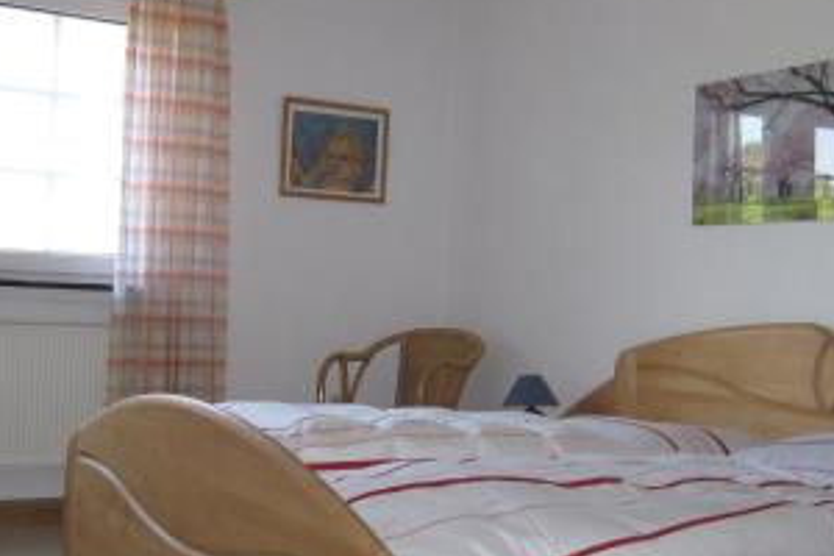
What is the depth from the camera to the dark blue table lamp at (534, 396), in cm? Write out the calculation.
Opposite edges: (503, 401), (558, 401)
Actual span parallel to the image plane ≈ 21.8 cm
Span in the image = 558 − 503 = 55 px
Focal length ≈ 1140 px
Depth = focal length × actual span ÷ span in the image = 1140 × 21.8 ÷ 55 = 451.9 cm
